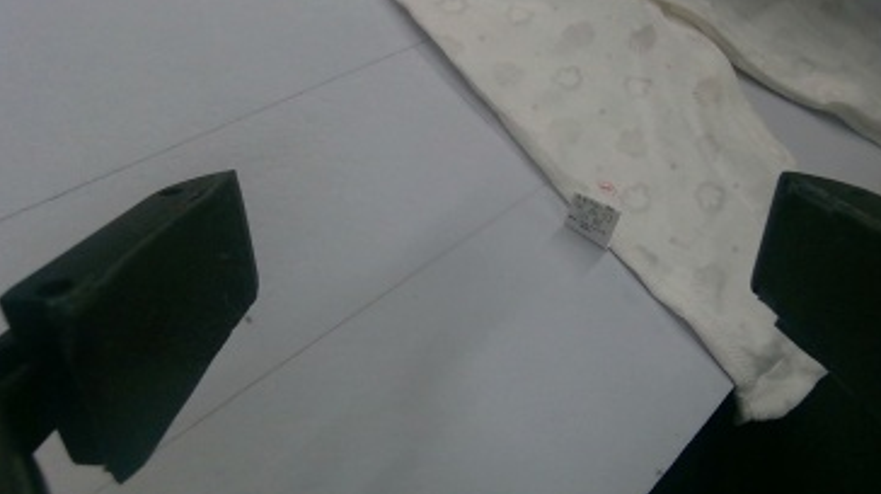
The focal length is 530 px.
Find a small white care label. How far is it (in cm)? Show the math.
Pixel: (594, 219)
Edge pixels: (570, 210), (614, 230)
Size in pixels = sqrt((614 - 570)**2 + (230 - 210)**2) = 48 px
Actual size ~ 1.9 cm
Distance = focal length * actual size / size in pixels = 530 * 1.9 / 48 = 21.0 cm
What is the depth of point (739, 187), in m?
0.242
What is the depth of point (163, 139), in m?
0.195
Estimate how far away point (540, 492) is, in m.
0.164
